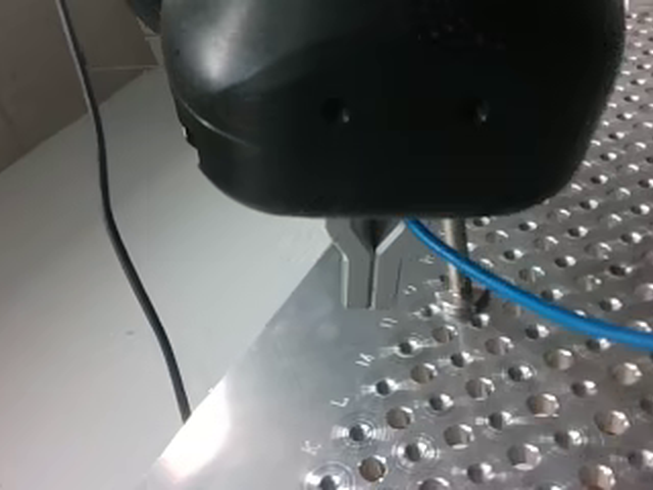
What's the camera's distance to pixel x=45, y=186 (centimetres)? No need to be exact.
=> 215 centimetres
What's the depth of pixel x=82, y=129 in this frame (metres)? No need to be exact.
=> 2.51 metres
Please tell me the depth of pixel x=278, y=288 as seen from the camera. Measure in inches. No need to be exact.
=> 56 inches
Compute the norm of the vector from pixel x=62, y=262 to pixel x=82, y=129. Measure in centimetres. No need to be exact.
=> 98 centimetres
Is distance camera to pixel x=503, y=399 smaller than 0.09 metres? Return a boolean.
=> false
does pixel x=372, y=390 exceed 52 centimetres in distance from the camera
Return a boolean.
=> false
